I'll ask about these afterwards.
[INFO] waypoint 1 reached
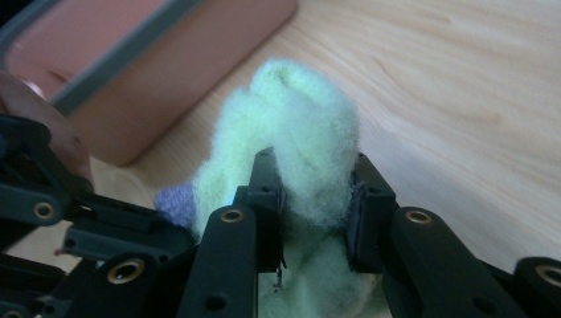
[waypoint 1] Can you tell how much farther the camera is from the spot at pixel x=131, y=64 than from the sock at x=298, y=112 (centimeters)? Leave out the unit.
12.3
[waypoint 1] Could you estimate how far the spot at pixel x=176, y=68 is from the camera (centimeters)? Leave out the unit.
23.5
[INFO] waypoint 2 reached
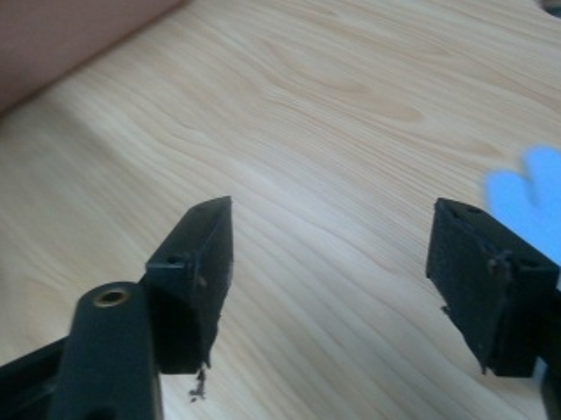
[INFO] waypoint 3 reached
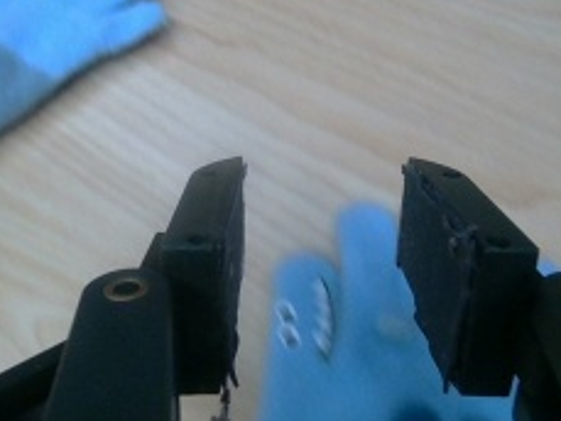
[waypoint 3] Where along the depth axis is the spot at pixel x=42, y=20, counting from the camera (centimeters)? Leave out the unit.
20.7
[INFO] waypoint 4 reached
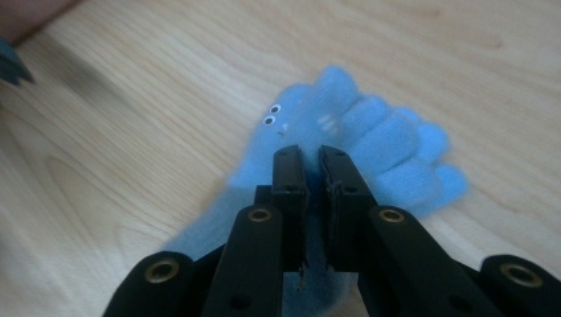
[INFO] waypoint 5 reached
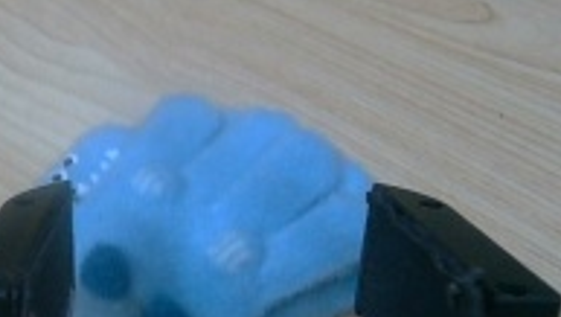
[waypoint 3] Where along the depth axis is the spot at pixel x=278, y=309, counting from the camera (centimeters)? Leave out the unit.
16.1
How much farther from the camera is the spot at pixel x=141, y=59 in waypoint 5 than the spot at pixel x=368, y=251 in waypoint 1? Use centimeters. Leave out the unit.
13.8
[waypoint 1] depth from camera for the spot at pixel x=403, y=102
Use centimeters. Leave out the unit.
20.1
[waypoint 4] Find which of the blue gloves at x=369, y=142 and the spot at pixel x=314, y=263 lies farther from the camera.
blue gloves at x=369, y=142
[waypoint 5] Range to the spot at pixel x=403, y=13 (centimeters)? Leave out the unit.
23.4
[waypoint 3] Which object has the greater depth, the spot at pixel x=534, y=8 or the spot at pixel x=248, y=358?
spot at pixel x=534, y=8
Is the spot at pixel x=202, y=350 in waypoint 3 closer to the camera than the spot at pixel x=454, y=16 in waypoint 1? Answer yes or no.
yes
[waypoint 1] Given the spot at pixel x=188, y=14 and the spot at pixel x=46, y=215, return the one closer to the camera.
spot at pixel x=46, y=215
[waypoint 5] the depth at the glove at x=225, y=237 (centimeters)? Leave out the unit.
16.2
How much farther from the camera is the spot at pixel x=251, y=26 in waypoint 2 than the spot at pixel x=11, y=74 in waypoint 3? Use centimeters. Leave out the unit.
11.6
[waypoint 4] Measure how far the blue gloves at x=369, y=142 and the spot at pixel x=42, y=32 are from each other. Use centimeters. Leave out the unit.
22.2
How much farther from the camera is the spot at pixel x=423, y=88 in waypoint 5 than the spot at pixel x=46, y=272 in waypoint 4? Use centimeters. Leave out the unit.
8.3
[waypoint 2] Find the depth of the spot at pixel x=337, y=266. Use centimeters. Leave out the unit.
18.4
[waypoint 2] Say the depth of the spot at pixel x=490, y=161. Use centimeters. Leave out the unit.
20.4
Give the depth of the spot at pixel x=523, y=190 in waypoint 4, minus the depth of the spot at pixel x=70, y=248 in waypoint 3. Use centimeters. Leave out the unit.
-3.6
